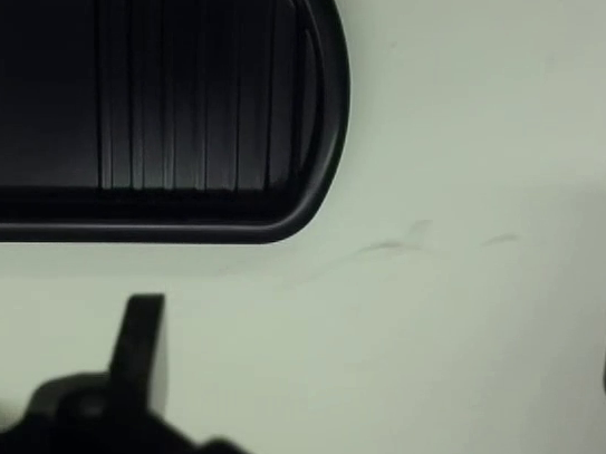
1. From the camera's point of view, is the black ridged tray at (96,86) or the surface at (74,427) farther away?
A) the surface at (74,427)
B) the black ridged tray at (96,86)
B) the black ridged tray at (96,86)
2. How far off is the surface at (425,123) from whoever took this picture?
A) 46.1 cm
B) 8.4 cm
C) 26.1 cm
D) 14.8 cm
A) 46.1 cm
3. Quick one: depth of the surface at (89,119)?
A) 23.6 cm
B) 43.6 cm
B) 43.6 cm
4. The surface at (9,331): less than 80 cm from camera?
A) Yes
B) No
A) Yes
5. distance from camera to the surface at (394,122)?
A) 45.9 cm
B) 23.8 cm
A) 45.9 cm
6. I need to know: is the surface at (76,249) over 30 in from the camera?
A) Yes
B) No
B) No
